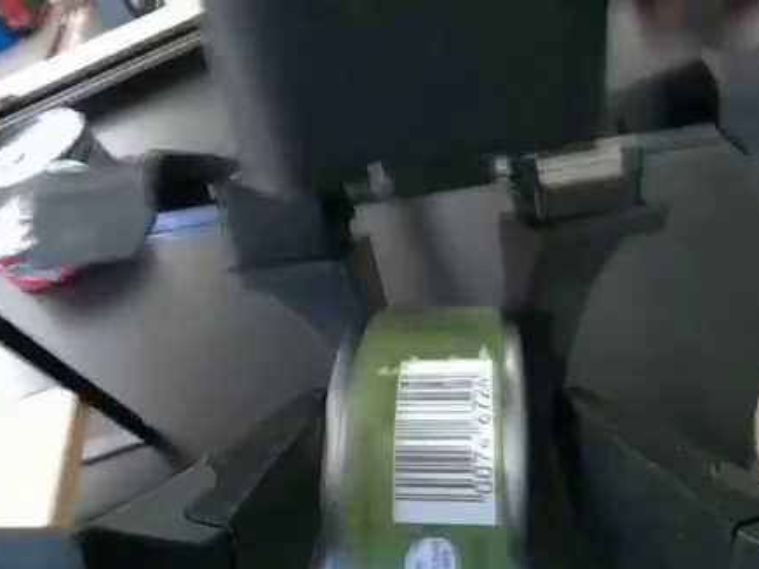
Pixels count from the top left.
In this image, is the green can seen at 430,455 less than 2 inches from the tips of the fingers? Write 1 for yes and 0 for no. 1
